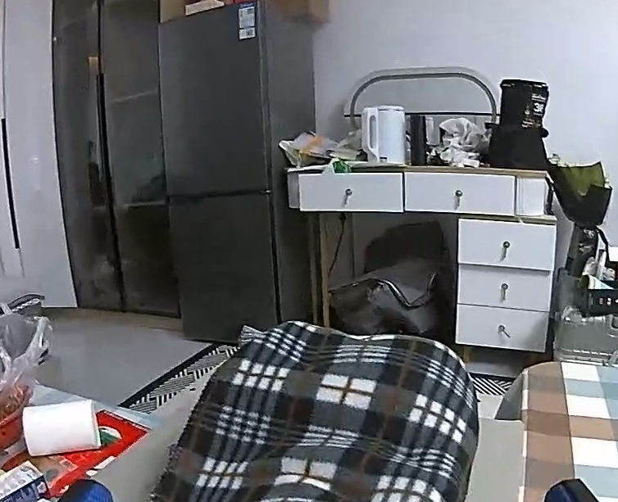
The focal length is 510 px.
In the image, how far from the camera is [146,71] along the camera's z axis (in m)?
2.02

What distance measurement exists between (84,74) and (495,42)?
5.976 ft

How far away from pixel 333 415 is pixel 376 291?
1.50 m

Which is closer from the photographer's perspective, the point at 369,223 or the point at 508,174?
the point at 508,174

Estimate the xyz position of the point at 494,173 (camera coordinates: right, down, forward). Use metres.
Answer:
(0.597, -0.269, 1.561)

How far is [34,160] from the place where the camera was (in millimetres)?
2333

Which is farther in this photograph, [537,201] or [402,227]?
[402,227]

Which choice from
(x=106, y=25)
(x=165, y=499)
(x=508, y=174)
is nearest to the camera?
(x=165, y=499)

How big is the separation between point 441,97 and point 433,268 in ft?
2.32

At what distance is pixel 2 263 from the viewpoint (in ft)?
8.42

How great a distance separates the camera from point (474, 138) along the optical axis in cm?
168.6

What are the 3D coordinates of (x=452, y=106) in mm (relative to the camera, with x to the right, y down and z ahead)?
(573, -607, 1948)

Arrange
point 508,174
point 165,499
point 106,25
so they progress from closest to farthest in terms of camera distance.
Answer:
1. point 165,499
2. point 508,174
3. point 106,25

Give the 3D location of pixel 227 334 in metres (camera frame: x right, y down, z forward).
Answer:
(-0.333, 0.335, 2.017)

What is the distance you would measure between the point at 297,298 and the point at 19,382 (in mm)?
1343

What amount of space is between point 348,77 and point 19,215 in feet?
6.08

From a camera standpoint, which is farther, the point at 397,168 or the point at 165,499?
the point at 397,168

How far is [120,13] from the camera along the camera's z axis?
2008 mm

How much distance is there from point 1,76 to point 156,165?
4.159 feet

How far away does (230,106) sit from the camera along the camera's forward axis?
5.918ft

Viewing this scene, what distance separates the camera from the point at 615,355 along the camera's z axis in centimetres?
126.0

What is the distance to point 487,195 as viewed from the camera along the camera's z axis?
1.58 meters

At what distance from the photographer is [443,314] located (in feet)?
6.13
